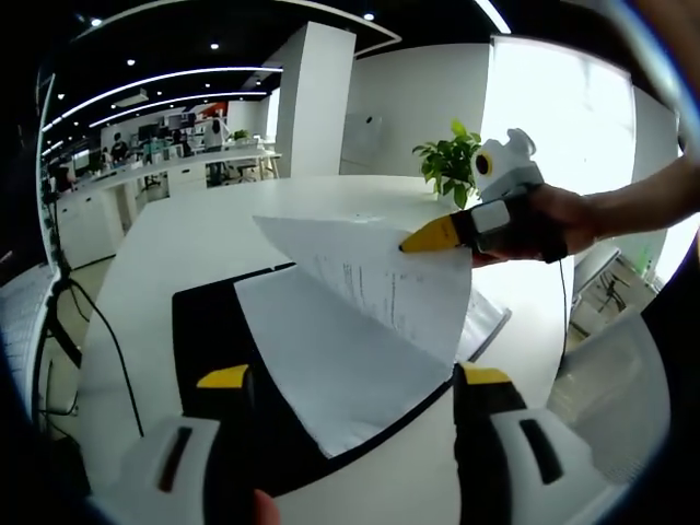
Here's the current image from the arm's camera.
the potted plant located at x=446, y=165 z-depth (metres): 0.798
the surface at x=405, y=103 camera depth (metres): 2.521
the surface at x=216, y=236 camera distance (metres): 0.462
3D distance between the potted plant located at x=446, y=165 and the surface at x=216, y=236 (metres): 0.825
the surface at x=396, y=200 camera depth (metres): 0.862
